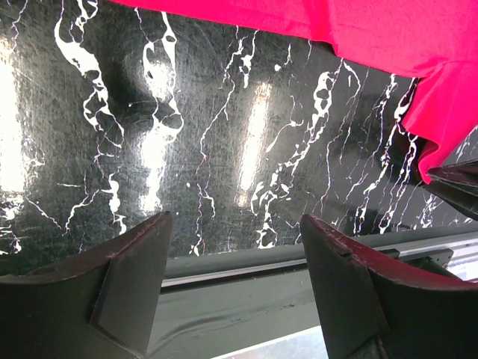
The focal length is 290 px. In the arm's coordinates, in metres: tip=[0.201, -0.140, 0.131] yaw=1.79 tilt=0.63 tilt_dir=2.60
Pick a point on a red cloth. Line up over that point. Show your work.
Red cloth: at (426, 39)
Going straight down, the gripper lands at: (173, 150)
Error right in the picture ~ 0.289 m
Error up in the picture ~ 0.094 m
Picture right, in the arm's axes = (cos(yaw), sin(yaw)) = (cos(1.79), sin(1.79)) = (-0.217, 0.976)
Picture up, in the arm's axes = (-sin(yaw), cos(yaw)) = (-0.976, -0.217)
Move = error right * picture right + error up * picture up = 0.289 * (-0.217, 0.976) + 0.094 * (-0.976, -0.217) = (-0.154, 0.262) m
New position = tip + move = (0.201, -0.140) + (-0.154, 0.262) = (0.047, 0.122) m
Distance to move = sqrt((-0.154)**2 + 0.262**2) = 0.304 m
Lined up to begin with (within 0.02 m)? 0.304 >= 0.02, so no
